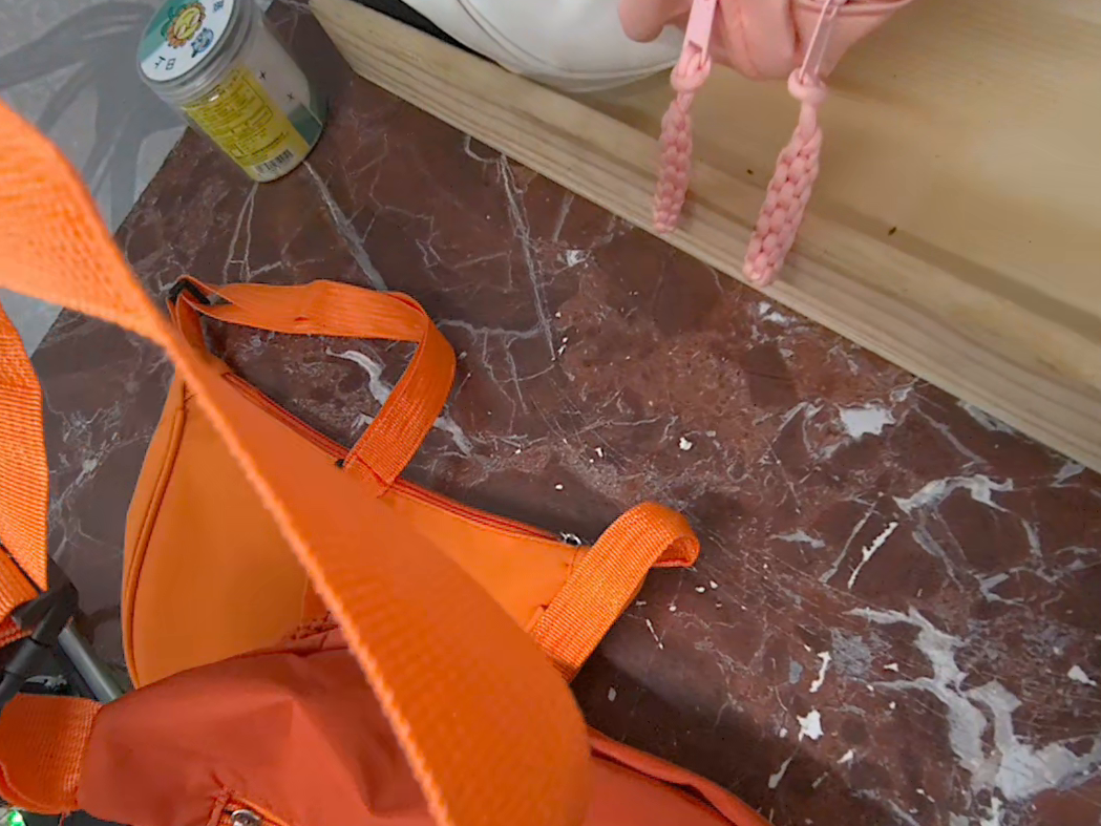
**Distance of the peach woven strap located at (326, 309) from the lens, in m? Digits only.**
0.436

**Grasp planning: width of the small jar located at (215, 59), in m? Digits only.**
0.072

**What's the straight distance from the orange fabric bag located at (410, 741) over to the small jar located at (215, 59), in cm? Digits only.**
47.6

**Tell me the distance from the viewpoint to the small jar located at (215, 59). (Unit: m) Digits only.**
0.422

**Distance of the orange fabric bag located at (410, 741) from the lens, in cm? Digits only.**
7.0

